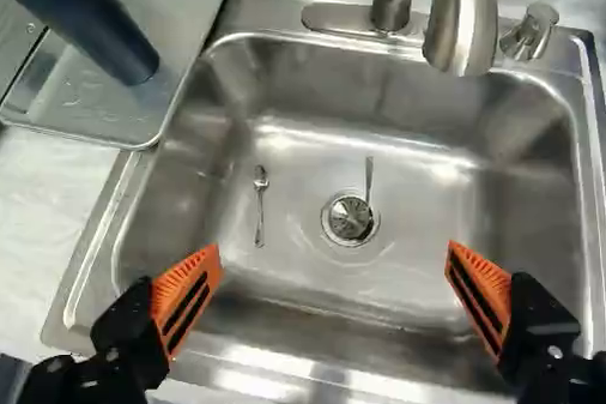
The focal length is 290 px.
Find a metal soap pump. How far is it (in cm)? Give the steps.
Position in the image: (531, 31)
Endpoints: (519, 23), (545, 46)
Size in pixels = sqrt((545 - 519)^2 + (46 - 23)^2) = 35 px
Real size ≈ 4.6 cm
Distance from the camera = focal length * real size / size in pixels = 290 * 4.6 / 35 = 38.1 cm
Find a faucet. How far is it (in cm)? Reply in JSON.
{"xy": [462, 0], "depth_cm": 18.8}
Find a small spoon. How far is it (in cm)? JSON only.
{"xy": [261, 206], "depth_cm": 54.7}
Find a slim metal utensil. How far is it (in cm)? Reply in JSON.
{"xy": [368, 178], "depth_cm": 56.2}
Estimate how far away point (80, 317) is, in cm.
32.2
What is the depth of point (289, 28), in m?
0.43
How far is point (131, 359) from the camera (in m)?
0.10
